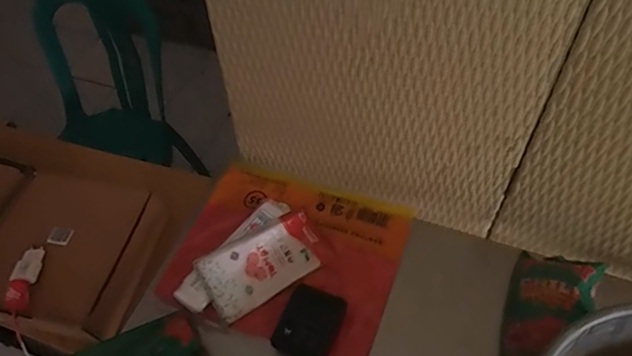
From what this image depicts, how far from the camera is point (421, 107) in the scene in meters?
0.730

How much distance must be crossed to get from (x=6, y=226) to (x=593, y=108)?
101.5 centimetres

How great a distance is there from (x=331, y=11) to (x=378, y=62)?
3.90 inches

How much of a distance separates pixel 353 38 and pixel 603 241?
20.32 inches

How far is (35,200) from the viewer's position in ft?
3.075

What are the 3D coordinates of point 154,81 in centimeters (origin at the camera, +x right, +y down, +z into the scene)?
(-48.2, -29.0, 145.8)

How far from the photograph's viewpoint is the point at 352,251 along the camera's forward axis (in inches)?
32.43

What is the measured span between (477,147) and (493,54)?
0.551 ft

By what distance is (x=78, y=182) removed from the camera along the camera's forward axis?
94.1cm

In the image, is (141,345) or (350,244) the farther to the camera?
(350,244)

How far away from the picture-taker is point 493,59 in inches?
24.99

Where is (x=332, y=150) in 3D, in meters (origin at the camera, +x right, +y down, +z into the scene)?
(0.030, -0.050, 0.872)

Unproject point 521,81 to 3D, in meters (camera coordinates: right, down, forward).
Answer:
(0.272, -0.128, 0.646)

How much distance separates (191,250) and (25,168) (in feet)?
1.337

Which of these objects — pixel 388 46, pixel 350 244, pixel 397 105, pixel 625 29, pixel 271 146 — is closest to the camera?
pixel 625 29

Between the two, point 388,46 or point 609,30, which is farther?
point 388,46

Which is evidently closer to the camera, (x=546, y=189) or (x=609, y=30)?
(x=609, y=30)

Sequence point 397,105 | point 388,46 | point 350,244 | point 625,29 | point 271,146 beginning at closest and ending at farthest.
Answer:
point 625,29 → point 388,46 → point 397,105 → point 350,244 → point 271,146

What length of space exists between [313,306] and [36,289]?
0.480 m

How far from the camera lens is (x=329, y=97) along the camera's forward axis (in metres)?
0.778

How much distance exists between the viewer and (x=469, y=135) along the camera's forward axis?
0.740 meters

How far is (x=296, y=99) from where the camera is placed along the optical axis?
31.94 inches

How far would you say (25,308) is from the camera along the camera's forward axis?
0.789m
